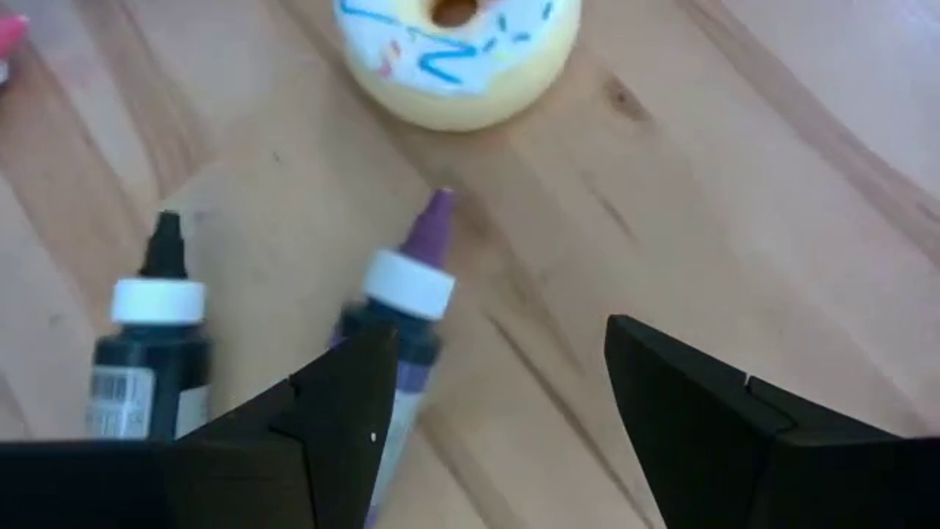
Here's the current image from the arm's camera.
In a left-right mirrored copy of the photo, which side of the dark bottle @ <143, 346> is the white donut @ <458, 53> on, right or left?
left

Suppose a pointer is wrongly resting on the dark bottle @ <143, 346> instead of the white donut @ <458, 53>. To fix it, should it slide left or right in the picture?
right

